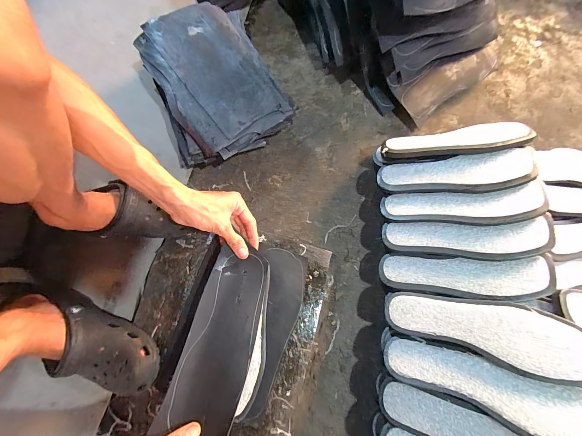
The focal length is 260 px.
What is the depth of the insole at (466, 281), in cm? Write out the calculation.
Endpoints: (379, 278), (556, 278)
Actual size ≈ 29.1 cm
Size in the image = 556 - 379 = 177 px
Depth = focal length * actual size / size in the image = 260 * 29.1 / 177 = 42.7 cm
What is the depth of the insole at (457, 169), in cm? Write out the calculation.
Endpoints: (377, 184), (537, 162)
Actual size ≈ 28.8 cm
Size in the image = sqrt((537 - 377)^2 + (184 - 162)^2) = 162 px
Depth = focal length * actual size / size in the image = 260 * 28.8 / 162 = 46.2 cm
